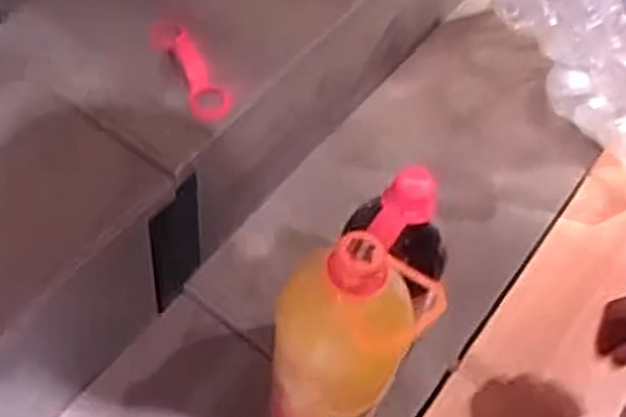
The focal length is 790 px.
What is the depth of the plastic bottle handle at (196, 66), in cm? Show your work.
Edge pixels: (162, 22), (220, 119)
True size ≈ 10.9 cm
Size in the image = √((220 - 162)² + (119 - 22)²) = 113 px
Depth = focal length × true size / size in the image = 790 × 10.9 / 113 = 76.2 cm
